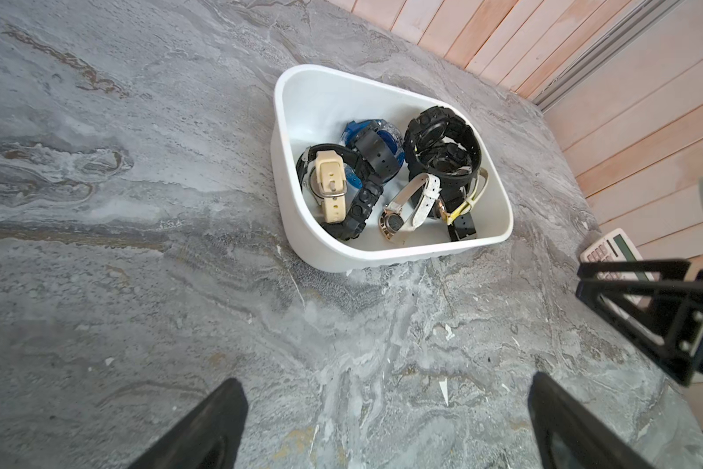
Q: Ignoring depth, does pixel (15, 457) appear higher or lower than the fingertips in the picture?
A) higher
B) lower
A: B)
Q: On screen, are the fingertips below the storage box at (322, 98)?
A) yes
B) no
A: A)
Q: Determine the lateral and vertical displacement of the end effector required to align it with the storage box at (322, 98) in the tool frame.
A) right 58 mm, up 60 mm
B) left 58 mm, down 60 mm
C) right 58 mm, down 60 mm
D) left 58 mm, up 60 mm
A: D)
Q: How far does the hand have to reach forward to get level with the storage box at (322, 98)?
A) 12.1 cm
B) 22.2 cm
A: B)
